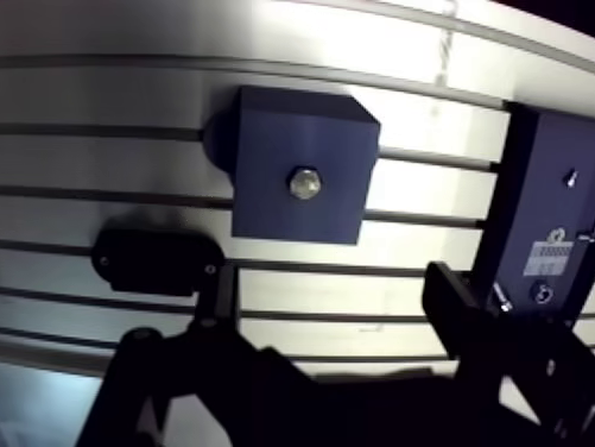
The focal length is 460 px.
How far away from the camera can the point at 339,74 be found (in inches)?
11.59

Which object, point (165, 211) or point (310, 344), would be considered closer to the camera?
point (165, 211)

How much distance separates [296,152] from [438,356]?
29.2cm

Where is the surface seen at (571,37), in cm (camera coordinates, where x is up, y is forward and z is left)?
(14.2, 28.5, -21.6)

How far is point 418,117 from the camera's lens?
1.008 feet

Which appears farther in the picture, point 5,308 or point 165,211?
point 5,308

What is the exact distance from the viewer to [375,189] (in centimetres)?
33.1

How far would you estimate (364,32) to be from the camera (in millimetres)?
277

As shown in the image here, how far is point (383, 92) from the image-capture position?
0.296 meters

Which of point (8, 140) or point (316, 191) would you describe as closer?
point (316, 191)

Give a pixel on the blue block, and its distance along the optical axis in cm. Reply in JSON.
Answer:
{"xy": [270, 143], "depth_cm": 23.4}

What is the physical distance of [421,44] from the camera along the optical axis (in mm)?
283

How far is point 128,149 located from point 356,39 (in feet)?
0.560

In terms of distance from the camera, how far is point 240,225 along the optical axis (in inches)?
10.03

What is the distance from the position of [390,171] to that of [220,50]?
14.6 centimetres

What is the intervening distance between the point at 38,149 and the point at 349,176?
220 mm

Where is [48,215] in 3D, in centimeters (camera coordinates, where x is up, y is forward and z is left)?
(0.6, 31.4, 19.1)

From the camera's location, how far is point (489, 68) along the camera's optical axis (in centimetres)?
29.4
